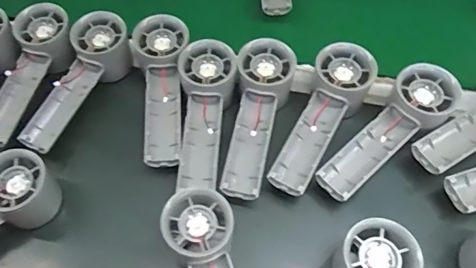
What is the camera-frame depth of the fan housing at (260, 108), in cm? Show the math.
Edge pixels: (272, 38), (232, 198)
Physical size across the line of sight ≈ 15.7 cm
Size in the image = √((272 − 232)² + (198 − 38)²) = 165 px
Focal length ≈ 450 px
Distance = focal length × physical size / size in the image = 450 × 15.7 / 165 = 42.8 cm
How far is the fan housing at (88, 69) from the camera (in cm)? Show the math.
Edge pixels: (113, 12), (43, 154)
Physical size across the line of sight ≈ 16.8 cm
Size in the image = √((113 − 43)² + (154 − 12)²) = 158 px
Distance = focal length × physical size / size in the image = 450 × 16.8 / 158 = 47.8 cm
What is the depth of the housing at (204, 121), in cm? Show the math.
Edge pixels: (207, 38), (205, 188)
Physical size across the line of sight ≈ 14.8 cm
Size in the image = √((207 − 205)² + (188 − 38)²) = 150 px
Distance = focal length × physical size / size in the image = 450 × 14.8 / 150 = 44.4 cm
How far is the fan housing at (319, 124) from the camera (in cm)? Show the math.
Edge pixels: (358, 45), (283, 192)
Physical size across the line of sight ≈ 15.6 cm
Size in the image = √((358 − 283)² + (192 − 45)²) = 165 px
Distance = focal length × physical size / size in the image = 450 × 15.6 / 165 = 42.5 cm
